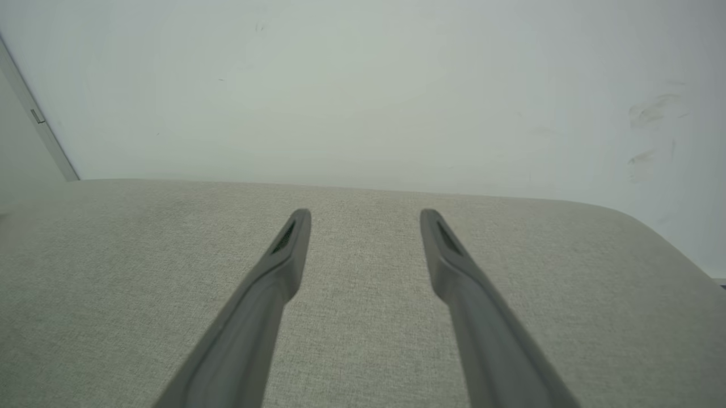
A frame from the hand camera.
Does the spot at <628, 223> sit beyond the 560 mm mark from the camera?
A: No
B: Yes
A

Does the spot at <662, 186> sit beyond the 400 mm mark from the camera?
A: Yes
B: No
A

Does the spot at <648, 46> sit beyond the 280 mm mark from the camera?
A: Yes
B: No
A

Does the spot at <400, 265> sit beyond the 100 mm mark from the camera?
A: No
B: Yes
B

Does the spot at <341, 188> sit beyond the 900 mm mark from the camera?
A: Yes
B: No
B

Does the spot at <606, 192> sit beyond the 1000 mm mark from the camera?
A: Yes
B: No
B

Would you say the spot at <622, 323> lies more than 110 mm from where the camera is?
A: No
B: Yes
B

